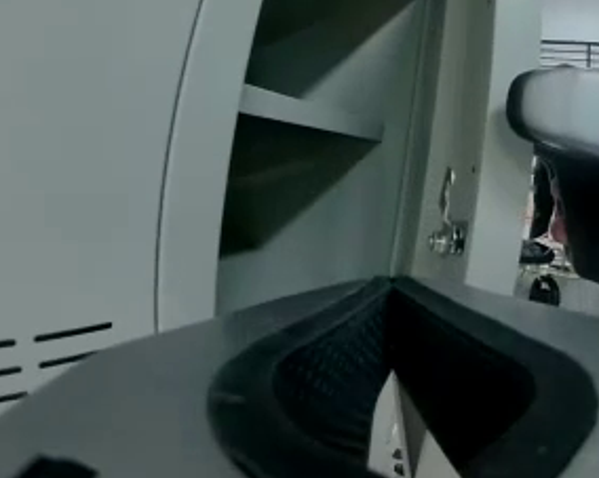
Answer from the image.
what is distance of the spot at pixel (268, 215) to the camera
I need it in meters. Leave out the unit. 0.508
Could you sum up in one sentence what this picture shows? A close view from a gripper or robot wrist camera looks into an open, pale grey locker or cabinet with empty-looking shelves, with dark gripper parts in the foreground.
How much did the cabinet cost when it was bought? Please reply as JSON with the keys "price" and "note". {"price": null, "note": "The photo doesn't show what the cabinet cost, so I can't tell."}
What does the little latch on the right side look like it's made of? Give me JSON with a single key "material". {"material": "shiny metal"}
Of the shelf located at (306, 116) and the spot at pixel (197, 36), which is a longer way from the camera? shelf located at (306, 116)
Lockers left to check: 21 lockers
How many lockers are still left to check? 21 lockers
